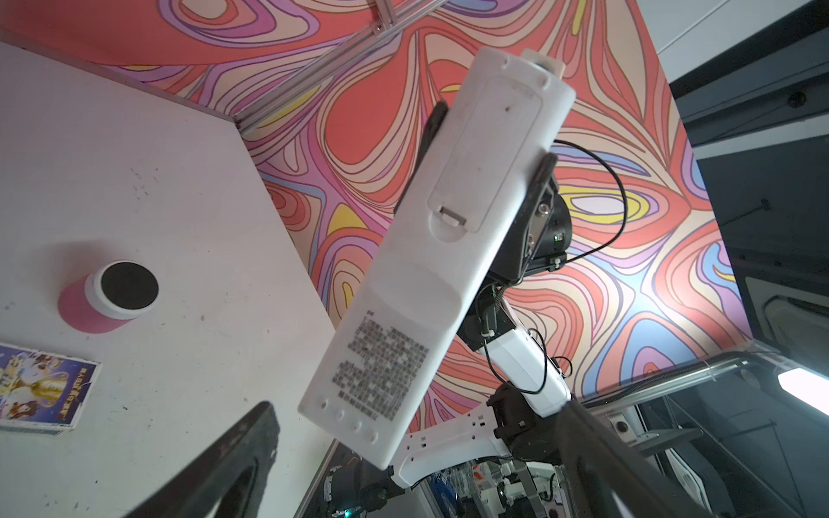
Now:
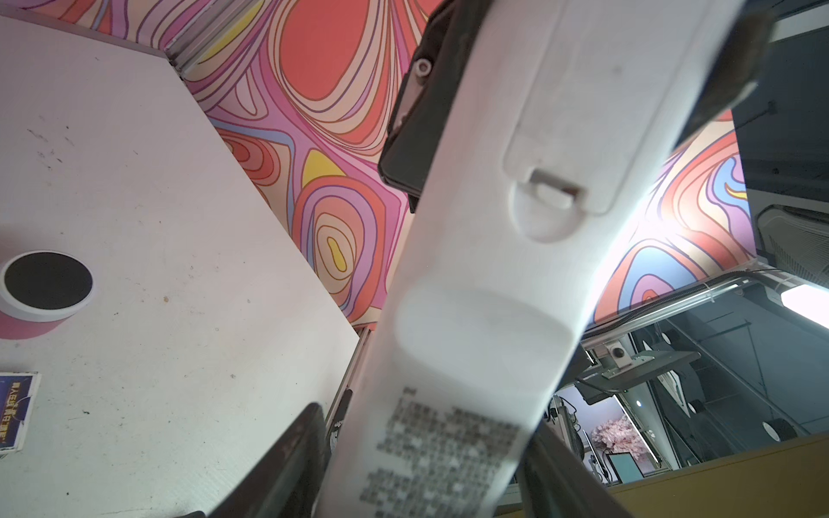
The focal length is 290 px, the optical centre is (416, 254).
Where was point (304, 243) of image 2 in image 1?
[321, 285]
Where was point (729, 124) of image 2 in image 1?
[710, 214]
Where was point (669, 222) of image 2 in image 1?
[663, 297]
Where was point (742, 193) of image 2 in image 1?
[730, 276]
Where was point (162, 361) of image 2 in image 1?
[191, 373]
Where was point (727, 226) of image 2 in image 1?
[719, 306]
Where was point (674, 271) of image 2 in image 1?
[673, 346]
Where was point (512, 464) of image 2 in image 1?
moved
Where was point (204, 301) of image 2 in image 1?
[232, 324]
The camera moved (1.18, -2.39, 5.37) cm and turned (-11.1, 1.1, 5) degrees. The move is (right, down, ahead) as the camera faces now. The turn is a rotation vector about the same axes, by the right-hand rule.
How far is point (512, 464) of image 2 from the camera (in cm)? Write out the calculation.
Match in image 1: it moved, so can't triangulate
Estimated depth ~ 7.6 cm
